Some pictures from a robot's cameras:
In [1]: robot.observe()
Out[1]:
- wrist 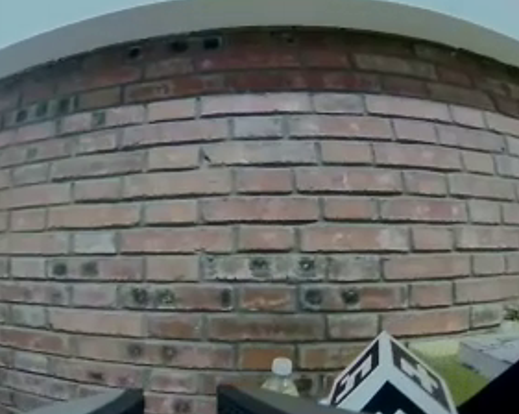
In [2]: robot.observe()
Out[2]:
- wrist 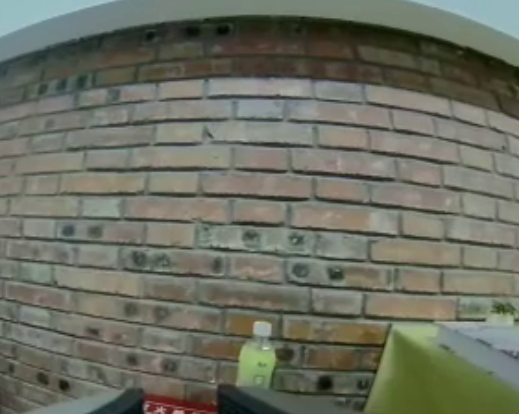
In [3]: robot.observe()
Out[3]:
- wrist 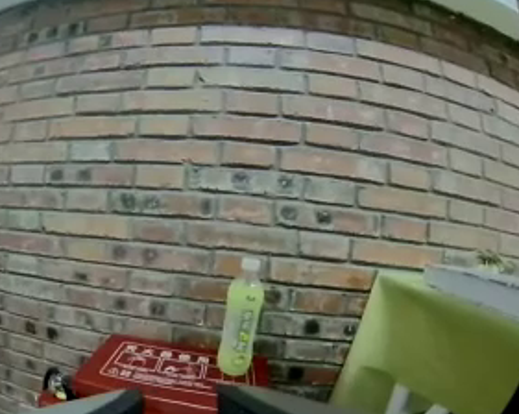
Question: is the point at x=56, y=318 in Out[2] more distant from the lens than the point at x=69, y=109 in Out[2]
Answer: No.

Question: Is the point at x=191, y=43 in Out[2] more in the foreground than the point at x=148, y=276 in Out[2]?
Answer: No.

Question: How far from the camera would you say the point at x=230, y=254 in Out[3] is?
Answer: Roughly 57.6 cm.

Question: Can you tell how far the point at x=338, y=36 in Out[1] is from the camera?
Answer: Roughly 66.5 cm.

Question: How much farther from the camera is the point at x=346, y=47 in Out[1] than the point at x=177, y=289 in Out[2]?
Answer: 11.0 cm.

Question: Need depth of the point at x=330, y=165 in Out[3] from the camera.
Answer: Roughly 61.6 cm.

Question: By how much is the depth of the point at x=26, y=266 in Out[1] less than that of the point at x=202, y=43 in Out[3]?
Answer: 13.4 cm.

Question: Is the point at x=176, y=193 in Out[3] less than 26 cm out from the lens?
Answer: No.

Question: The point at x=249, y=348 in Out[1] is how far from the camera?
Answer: Roughly 50.4 cm.

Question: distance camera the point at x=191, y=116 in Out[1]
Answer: Roughly 58.4 cm.

